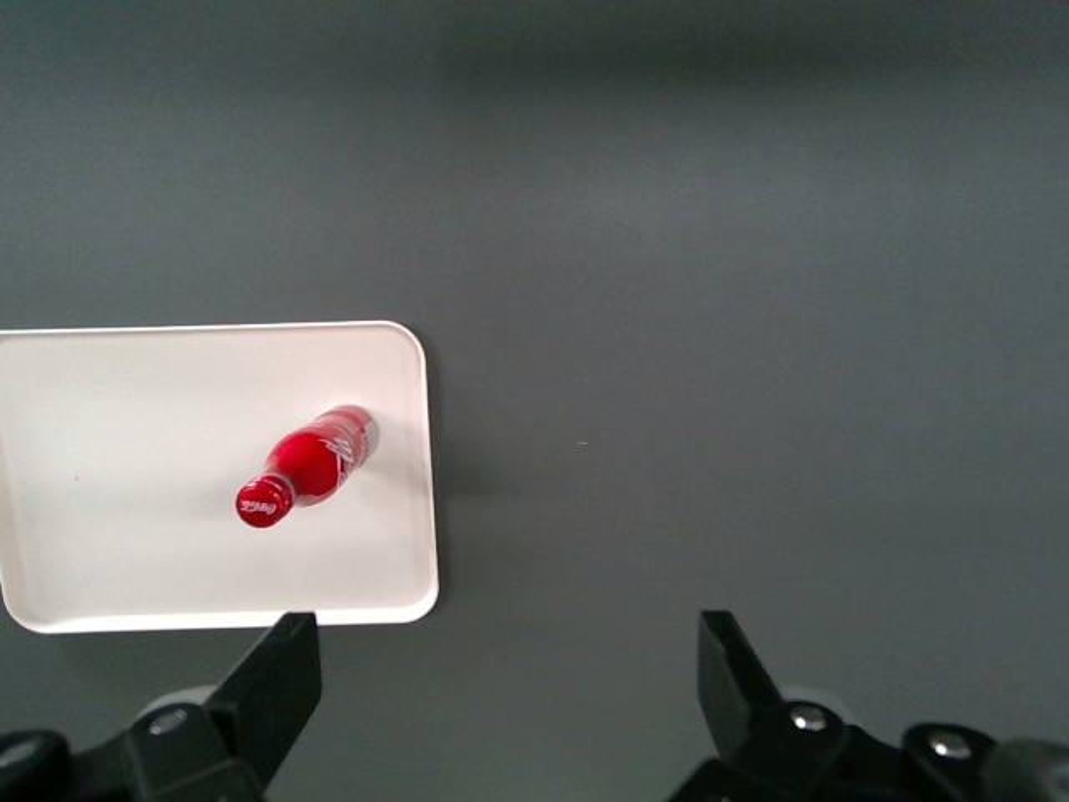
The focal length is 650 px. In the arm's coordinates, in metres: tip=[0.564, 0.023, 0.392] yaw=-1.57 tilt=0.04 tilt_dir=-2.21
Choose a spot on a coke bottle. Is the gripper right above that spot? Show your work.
Coke bottle: pixel (303, 473)
Where the gripper would land: (516, 391)
Gap right in the image ≈ -0.138 m
Gap up in the image ≈ -0.030 m
Image right, in the arm's axes = (cos(yaw), sin(yaw)) = (cos(-1.57), sin(-1.57)) = (0.001, -1.000)
Image up, in the arm's axes = (-sin(yaw), cos(yaw)) = (1.000, 0.001)
Move = gap right · image right + gap up · image up = -0.138 · (0.001, -1.000) + (-0.030) · (1.000, 0.001) = (-0.030, 0.138) m
New position = tip + move = (0.564, 0.023) + (-0.030, 0.138) = (0.534, 0.161) m
Length of the move = √((-0.030)² + 0.138²) = 0.141 m
Lined up (within 0.02 m)? 0.141 ≥ 0.02, so no
